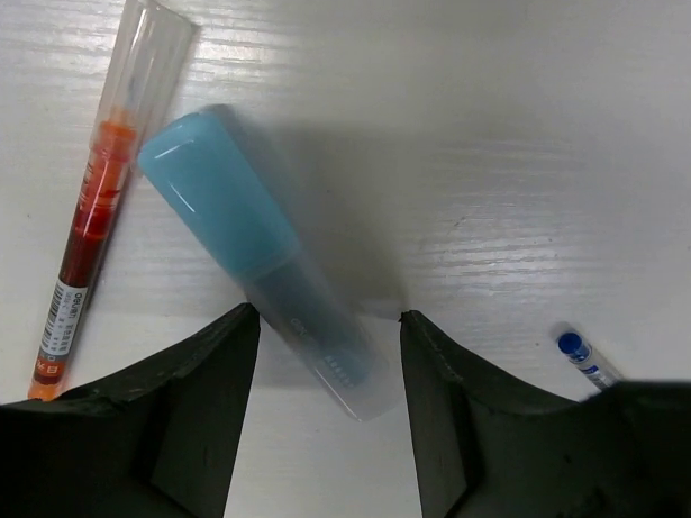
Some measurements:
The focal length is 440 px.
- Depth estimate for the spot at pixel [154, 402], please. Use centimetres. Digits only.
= 7.0
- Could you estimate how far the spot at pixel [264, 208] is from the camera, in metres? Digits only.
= 0.119
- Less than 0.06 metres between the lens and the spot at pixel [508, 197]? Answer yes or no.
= No
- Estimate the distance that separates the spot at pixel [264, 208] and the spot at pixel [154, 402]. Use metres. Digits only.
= 0.062
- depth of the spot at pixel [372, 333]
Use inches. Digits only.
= 6.1
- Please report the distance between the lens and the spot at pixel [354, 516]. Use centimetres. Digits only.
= 20.5
